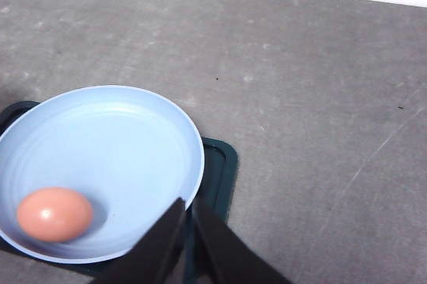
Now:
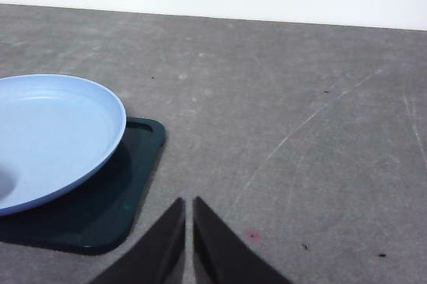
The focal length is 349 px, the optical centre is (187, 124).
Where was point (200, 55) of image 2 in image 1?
[265, 47]
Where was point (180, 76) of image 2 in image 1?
[246, 78]
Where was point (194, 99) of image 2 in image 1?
[262, 112]
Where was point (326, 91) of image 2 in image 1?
[400, 107]
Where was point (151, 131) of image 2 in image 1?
[224, 157]
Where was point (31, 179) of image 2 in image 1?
[119, 211]
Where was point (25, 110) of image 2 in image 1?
[102, 125]
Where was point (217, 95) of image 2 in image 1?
[286, 106]
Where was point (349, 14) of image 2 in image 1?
out of view
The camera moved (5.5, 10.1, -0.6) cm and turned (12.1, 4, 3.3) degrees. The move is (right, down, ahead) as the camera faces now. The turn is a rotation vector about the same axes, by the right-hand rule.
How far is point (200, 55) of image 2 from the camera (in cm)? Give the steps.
Match in image 1: (265, 47)
Lens distortion: small
Corrected for the turn = (265, 47) rotated by (-12.1, -4, -3.3) degrees = (236, 119)
Shift in y = 119 − 55 = 64 px
Pixels from centre = 119 − 124 = -5 px
Depth = (focal length × move down − pixels from centre × move ahead) ÷ shift = (349 × 10.1 − (-5) × (-0.6)) ÷ 64 = (3524.9 − 3) ÷ 64 = 3521.9 ÷ 64 = 55.0 cm
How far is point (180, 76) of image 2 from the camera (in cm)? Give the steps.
Match in image 1: (246, 78)
Lens distortion: small
Corrected for the turn = (246, 78) rotated by (-12.1, -4, -3.3) degrees = (220, 150)
Shift in y = 150 − 76 = 74 px
Pixels from centre = 150 − 124 = 26 px
Depth = (focal length × move down − pixels from centre × move ahead) ÷ shift = (349 × 10.1 − 26 × (-0.6)) ÷ 74 = (3524.9 − (-15.6)) ÷ 74 = 3540.5 ÷ 74 = 47.8 cm
